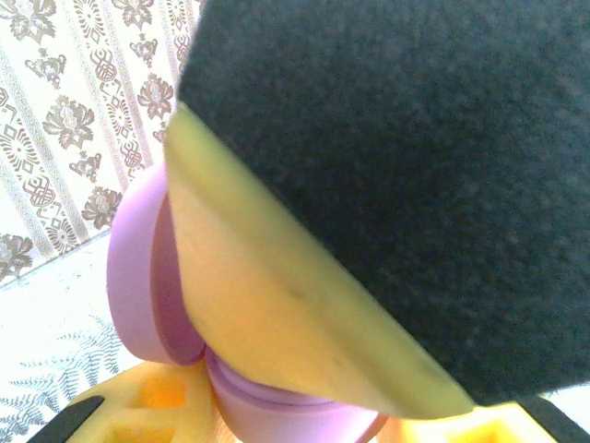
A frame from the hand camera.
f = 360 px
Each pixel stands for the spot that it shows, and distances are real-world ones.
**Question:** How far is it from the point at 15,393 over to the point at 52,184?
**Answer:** ~27.5 centimetres

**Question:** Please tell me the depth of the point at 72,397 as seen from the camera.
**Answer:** ~33.1 centimetres

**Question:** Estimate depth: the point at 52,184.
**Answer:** ~49.2 centimetres

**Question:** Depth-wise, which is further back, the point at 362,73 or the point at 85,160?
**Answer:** the point at 85,160

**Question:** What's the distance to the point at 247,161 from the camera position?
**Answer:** ~3.1 centimetres

